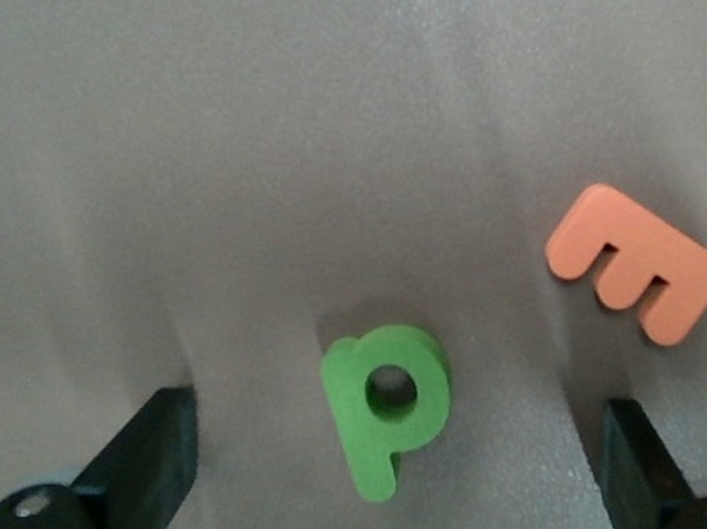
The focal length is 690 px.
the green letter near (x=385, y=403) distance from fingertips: 2.5cm
